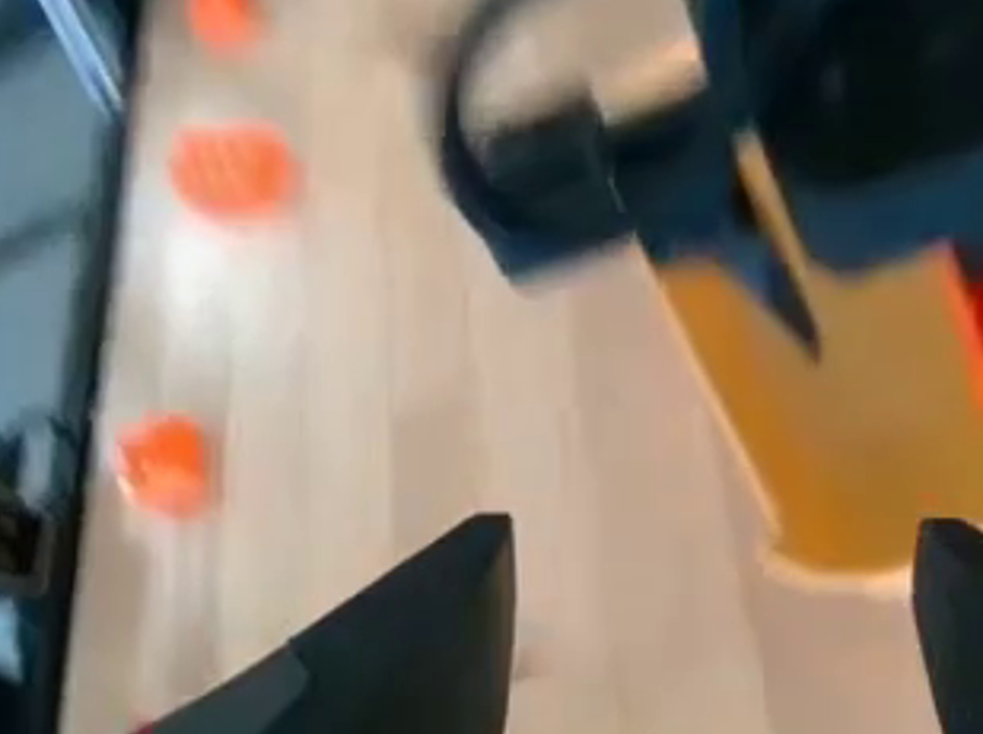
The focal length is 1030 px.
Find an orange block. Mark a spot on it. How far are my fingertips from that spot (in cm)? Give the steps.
Where the fingertips would meet: pixel (705, 569), depth ≈ 10.9 cm
Orange block: pixel (160, 449), depth ≈ 49.2 cm
Forward = object depth − fingertip depth = 49.2 − 10.9 = 38.3 cm
Right of the fingertips ≈ -22.6 cm
Down from the fingertips ≈ 0.8 cm
Distance = √(forward² + right² + down²) = √(38.3² + (-22.6)² + 0.8²) = 44.5 cm
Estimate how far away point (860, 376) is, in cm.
36.0
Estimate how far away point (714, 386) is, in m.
0.337
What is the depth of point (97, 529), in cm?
51.7
